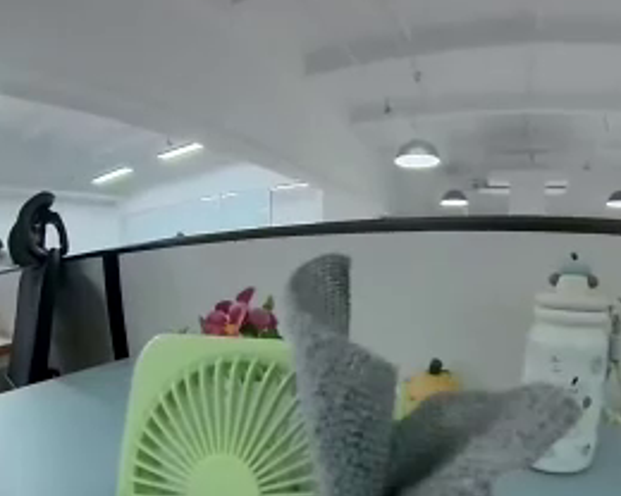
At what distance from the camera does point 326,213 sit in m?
5.459

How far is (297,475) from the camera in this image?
116mm

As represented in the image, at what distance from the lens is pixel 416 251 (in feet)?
1.589

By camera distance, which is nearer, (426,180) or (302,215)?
(302,215)

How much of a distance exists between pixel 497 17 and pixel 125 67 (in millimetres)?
3509

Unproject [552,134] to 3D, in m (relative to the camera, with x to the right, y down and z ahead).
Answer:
(3.590, -1.922, 4.833)

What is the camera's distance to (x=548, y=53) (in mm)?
3440

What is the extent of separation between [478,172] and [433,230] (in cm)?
585.0

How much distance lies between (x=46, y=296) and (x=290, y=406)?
82.3 cm

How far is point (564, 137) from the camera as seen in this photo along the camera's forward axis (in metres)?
4.780

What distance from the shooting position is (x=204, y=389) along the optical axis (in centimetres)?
14.3

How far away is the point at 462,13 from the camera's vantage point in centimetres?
336.8

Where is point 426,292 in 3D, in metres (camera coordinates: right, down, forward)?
(0.157, 0.057, 0.473)

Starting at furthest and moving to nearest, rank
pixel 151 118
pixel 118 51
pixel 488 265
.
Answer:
pixel 151 118, pixel 118 51, pixel 488 265

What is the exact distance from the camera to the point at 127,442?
148mm

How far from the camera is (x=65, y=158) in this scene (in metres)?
5.516

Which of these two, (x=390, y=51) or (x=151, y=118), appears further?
(x=390, y=51)

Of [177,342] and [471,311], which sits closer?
[177,342]

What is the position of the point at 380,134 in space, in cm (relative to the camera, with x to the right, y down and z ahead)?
(105.4, -179.9, 563.2)

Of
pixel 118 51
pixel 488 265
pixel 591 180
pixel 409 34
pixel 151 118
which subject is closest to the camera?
pixel 488 265

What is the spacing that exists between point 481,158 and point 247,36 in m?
3.943

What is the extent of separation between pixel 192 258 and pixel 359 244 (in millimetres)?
349

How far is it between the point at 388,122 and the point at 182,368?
219.63 inches
